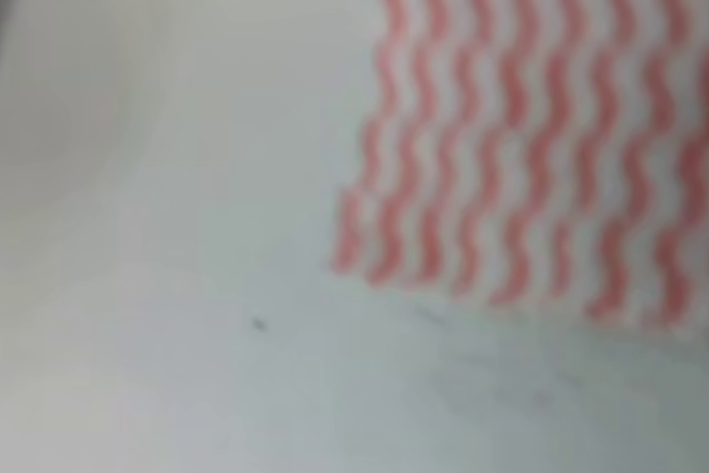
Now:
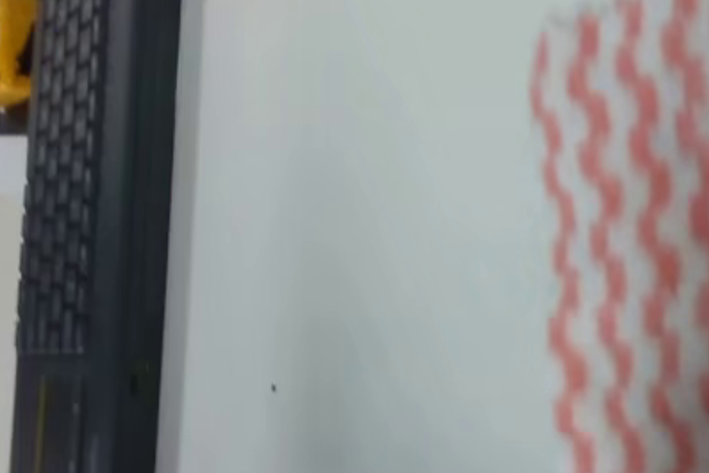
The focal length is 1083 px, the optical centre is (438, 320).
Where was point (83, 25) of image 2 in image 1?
out of view
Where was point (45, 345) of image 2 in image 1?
out of view
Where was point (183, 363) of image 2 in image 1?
out of view
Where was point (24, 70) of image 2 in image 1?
out of view
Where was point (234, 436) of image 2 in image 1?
out of view
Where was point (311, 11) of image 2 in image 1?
out of view
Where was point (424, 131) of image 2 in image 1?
out of view
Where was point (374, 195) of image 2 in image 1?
out of view
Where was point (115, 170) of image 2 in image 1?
out of view
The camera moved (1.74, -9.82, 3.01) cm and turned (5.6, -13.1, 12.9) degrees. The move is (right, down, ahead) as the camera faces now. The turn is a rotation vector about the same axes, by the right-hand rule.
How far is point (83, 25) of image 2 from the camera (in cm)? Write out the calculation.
Match in image 1: out of view, so can't triangulate
Depth ≈ 47.1 cm
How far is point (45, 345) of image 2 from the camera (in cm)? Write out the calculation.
Match in image 1: out of view, so can't triangulate
Depth ≈ 48.0 cm
